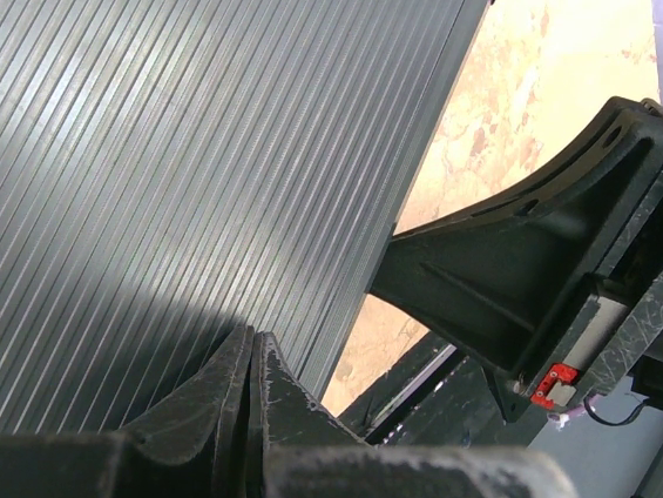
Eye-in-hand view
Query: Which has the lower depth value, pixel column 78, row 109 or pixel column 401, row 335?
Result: Pixel column 78, row 109.
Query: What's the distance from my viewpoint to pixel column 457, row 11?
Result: Approx. 19.3cm.
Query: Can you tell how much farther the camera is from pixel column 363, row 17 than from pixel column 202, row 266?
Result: Approx. 2.5cm.
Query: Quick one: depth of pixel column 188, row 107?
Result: Approx. 13.3cm.
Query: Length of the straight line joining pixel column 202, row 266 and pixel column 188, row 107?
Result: Approx. 4.3cm.
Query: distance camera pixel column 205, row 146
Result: Approx. 13.7cm.
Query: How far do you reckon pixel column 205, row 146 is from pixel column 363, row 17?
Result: Approx. 7.1cm.
